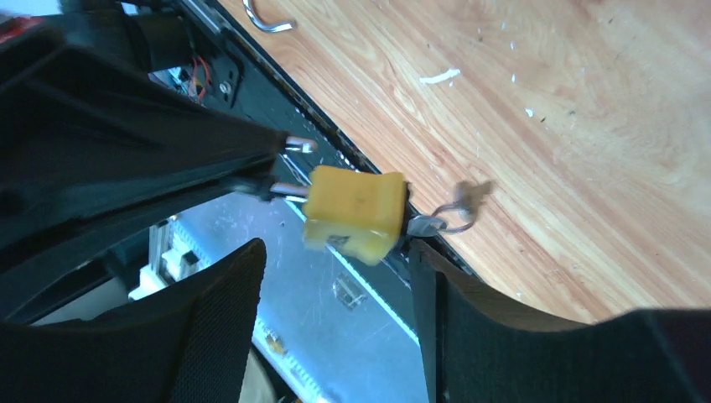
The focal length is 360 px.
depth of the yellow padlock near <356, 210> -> 12.8 centimeters
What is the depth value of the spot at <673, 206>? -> 22.5 centimeters
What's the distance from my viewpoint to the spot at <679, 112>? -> 20.4 centimeters
